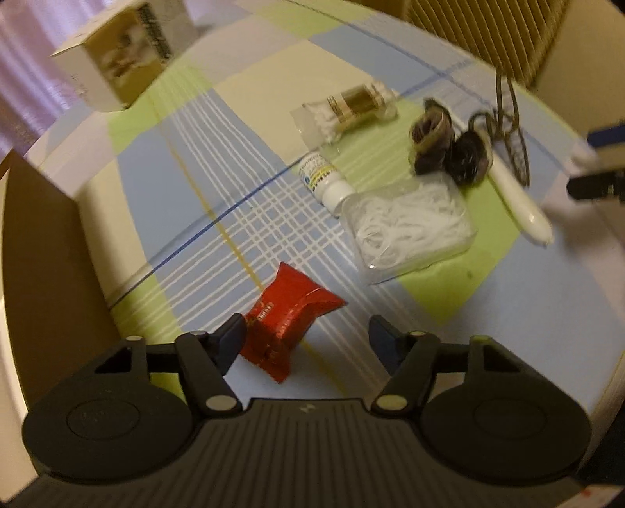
Is pixel 400,420 nearer to the point the photo was taken from than pixel 546,136?
A. No
B. Yes
Answer:
B. Yes
i need the depth for pixel 256,341
A. 17 cm
B. 36 cm
C. 8 cm
Answer:
A. 17 cm
What's the camera depth reading for pixel 306,437?
A. 5 cm
B. 9 cm
Answer:
A. 5 cm
What's the 3D distance pixel 306,437 to pixel 546,136?
A. 36 cm
B. 57 cm
Answer:
A. 36 cm
How far would I have to move to get from pixel 256,341 to pixel 400,420 in a straight line?
A. 13 cm
B. 42 cm
C. 77 cm
D. 23 cm
Answer:
A. 13 cm
Distance from pixel 139,224 to pixel 553,296?
A. 21 cm
B. 65 cm
C. 37 cm
Answer:
C. 37 cm
